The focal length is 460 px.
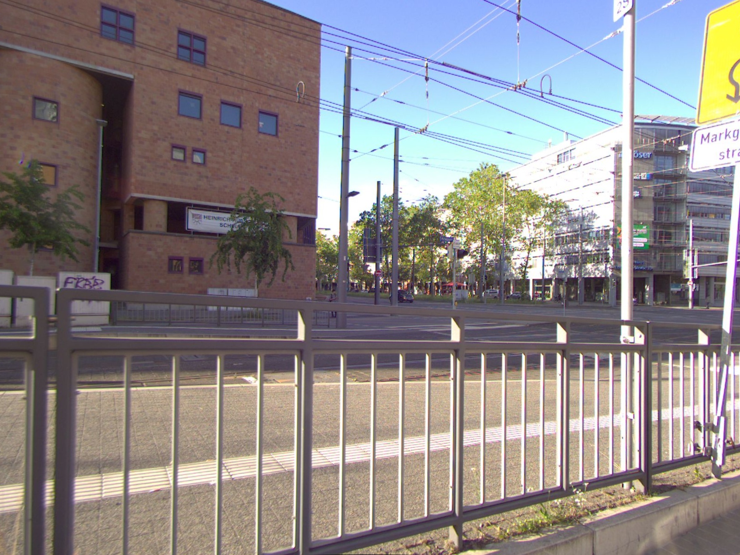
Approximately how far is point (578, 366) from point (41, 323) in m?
12.4

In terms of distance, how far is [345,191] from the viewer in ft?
52.2

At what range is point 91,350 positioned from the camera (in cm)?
899

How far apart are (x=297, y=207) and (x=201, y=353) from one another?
79.9 feet

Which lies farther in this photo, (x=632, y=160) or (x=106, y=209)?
(x=106, y=209)

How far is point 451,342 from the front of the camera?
11499 millimetres

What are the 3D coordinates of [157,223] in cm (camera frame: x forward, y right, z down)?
(2747, -1285, -315)

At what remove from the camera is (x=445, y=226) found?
6137cm

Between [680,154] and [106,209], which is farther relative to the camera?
[106,209]

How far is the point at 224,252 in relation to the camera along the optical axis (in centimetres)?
2952

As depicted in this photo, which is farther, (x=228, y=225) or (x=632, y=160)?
(x=228, y=225)

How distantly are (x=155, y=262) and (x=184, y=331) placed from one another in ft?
60.9

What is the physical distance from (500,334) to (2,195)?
21.4 m

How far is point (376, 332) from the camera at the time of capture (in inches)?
539

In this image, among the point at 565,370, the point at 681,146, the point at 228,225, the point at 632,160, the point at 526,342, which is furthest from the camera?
the point at 228,225

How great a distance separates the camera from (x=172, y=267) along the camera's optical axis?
27818mm

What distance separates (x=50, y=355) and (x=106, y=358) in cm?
110

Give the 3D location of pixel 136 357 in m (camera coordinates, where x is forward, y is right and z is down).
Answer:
(8.37, -4.31, 1.41)

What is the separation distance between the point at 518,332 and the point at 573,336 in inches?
65.3

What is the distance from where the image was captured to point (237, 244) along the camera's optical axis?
24.6 meters

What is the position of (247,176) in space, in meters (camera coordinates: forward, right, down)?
(30.41, -8.19, -6.44)

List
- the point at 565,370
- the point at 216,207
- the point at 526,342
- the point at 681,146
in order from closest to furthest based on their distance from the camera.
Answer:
the point at 681,146 → the point at 565,370 → the point at 526,342 → the point at 216,207

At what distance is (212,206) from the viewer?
30.3 m
